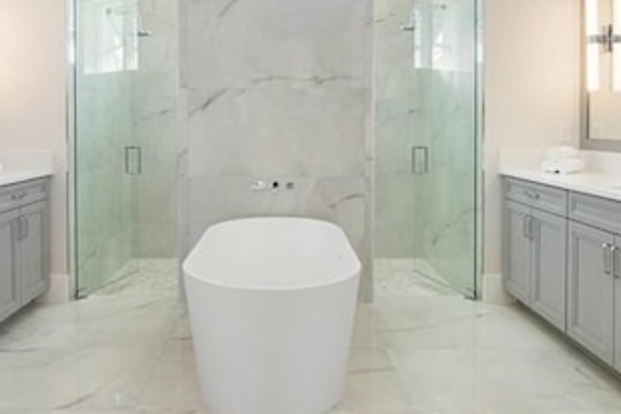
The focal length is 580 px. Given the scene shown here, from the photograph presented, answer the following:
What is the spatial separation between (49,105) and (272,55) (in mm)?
1526

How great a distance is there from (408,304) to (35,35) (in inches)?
120

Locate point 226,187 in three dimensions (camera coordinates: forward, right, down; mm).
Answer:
(3762, -556, -138)

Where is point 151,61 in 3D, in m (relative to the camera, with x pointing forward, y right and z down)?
(4.45, -1.27, -1.17)

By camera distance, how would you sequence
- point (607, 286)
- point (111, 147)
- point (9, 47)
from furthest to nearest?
point (111, 147) > point (9, 47) > point (607, 286)

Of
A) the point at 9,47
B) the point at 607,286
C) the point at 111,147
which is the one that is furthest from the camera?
the point at 111,147

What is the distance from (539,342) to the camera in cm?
339

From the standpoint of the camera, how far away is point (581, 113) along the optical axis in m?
3.87

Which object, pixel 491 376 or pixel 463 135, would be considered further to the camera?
pixel 463 135

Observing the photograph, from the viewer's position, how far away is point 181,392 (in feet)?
8.73

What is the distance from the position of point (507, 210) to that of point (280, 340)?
2143mm

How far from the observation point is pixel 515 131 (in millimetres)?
3915

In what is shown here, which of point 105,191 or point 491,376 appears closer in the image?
point 491,376

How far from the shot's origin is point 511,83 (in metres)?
3.87

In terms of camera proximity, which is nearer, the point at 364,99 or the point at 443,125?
the point at 364,99

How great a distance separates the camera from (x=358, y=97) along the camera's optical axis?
3.73 meters

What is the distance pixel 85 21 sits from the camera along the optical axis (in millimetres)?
3832

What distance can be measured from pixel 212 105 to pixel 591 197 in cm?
222

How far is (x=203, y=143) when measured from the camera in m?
3.71

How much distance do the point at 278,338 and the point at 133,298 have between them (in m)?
1.97

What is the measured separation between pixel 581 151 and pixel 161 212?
121 inches

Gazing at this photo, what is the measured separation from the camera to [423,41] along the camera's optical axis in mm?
4573

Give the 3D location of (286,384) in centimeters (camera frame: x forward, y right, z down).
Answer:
(239, -10, 68)
